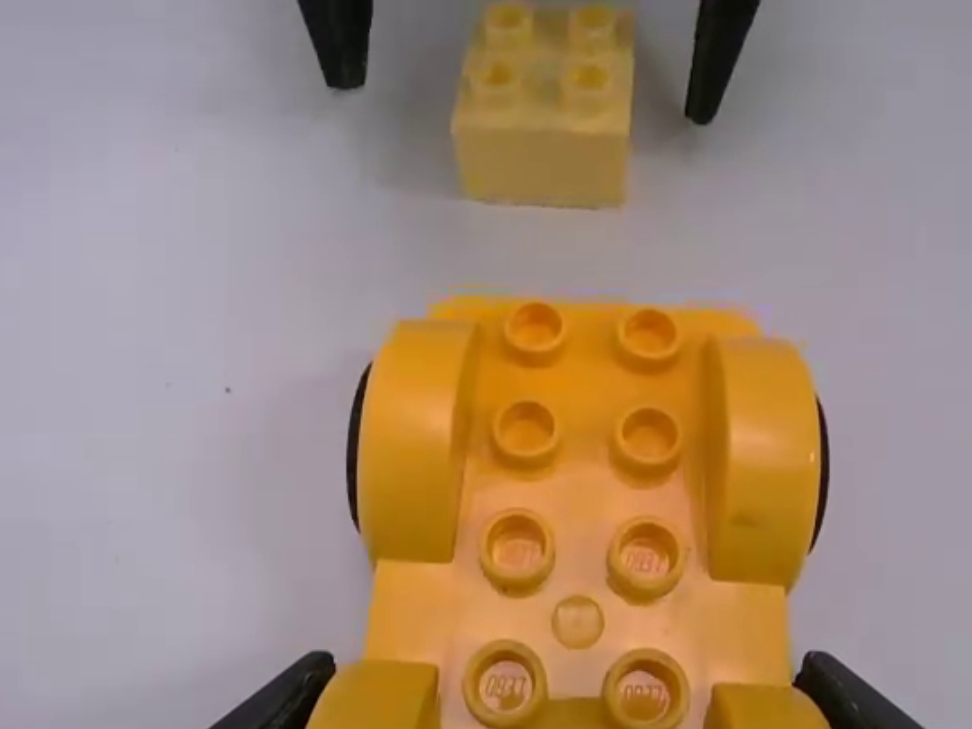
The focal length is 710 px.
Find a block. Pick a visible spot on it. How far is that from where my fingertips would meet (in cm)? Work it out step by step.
Where the fingertips would meet: pixel (560, 695), depth ≈ 9.5 cm
Block: pixel (541, 154), depth ≈ 12.8 cm
Forward = object depth - fingertip depth = 12.8 - 9.5 = 3.3 cm
Right of the fingertips ≈ -0.3 cm
Down from the fingertips ≈ -8.6 cm
Total distance = √(forward² + right² + down²) = √(3.3² + (-0.3)² + (-8.6)²) = 9.2 cm
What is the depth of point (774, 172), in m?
0.142
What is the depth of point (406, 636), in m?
0.084
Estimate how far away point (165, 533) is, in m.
0.112
